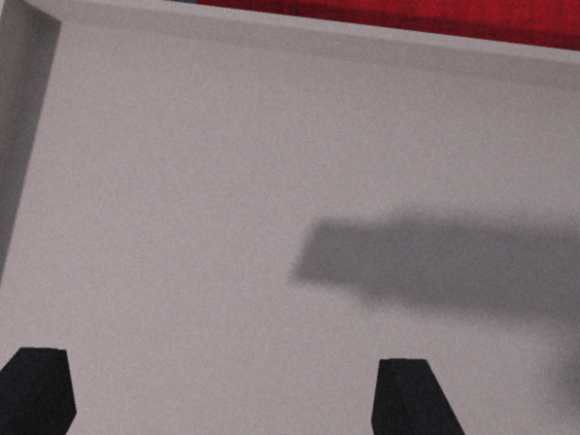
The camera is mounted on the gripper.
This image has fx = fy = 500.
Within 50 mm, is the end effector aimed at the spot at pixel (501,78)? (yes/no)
No
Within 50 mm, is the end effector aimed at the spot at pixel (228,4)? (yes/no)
No
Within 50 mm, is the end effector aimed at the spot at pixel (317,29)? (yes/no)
No
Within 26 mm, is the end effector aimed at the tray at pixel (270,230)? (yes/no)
Yes
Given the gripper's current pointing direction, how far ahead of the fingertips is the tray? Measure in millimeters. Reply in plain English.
About 77 mm along the axis.
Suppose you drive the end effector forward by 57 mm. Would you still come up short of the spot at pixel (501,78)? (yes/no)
Yes
